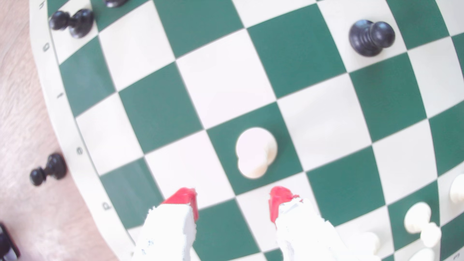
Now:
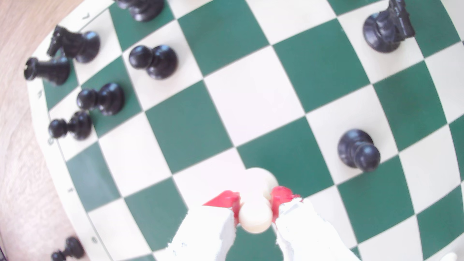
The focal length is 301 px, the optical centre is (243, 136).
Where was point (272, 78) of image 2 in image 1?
out of view
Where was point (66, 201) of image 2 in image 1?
[53, 110]
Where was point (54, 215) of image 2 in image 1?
[39, 130]
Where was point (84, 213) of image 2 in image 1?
[72, 119]
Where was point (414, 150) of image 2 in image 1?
[423, 55]
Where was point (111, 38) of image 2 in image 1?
out of view
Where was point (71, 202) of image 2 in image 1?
[59, 110]
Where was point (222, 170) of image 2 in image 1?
[231, 53]
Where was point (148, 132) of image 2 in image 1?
[154, 19]
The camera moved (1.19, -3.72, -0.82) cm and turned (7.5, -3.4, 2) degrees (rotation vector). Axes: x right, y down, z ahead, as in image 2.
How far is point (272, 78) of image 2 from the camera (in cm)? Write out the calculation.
Match in image 1: out of view, so can't triangulate
Estimated depth ≈ 13.9 cm
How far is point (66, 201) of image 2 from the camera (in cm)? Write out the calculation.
Match in image 1: (53, 110)
Lens distortion: too large to triangulate
Estimated depth ≈ 16.7 cm
